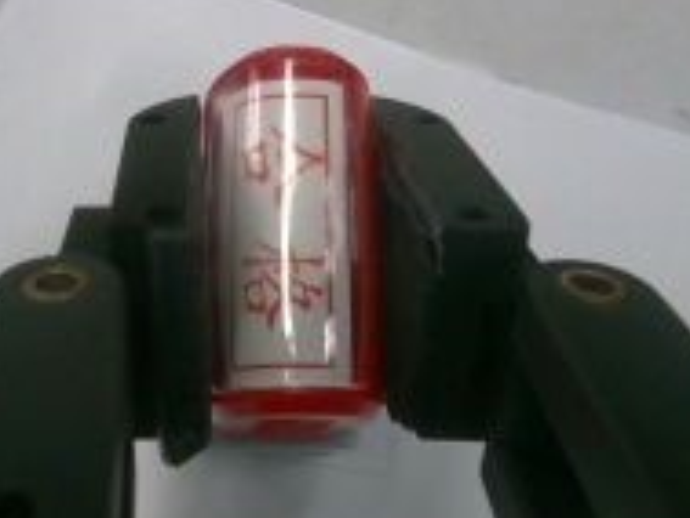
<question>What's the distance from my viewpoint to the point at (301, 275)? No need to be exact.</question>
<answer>About 10 cm.</answer>
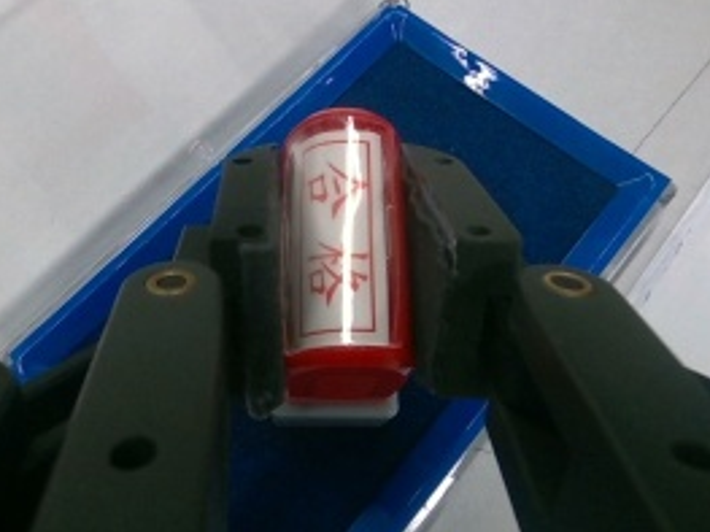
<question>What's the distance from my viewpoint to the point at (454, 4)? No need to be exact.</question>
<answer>About 18 cm.</answer>
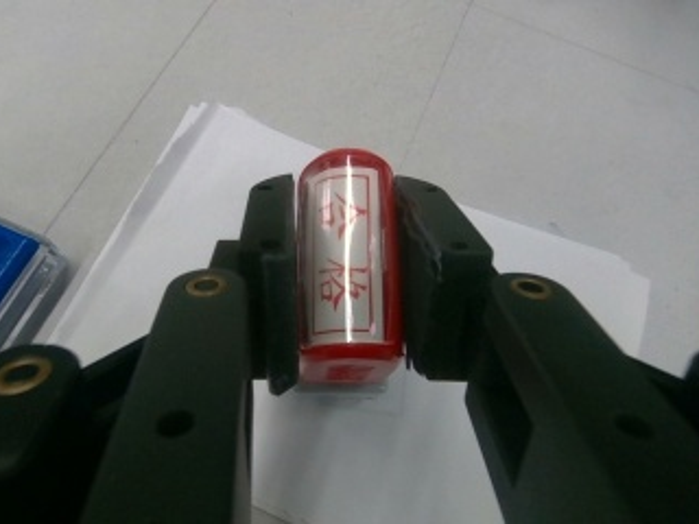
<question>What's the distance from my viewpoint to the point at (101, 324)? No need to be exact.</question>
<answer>About 13 cm.</answer>
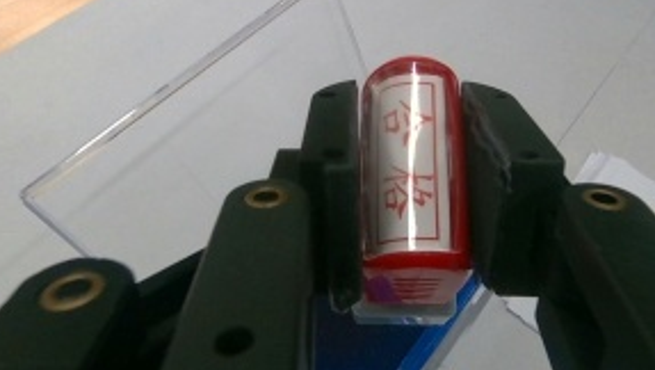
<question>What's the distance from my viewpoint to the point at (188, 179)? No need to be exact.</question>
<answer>About 26 cm.</answer>
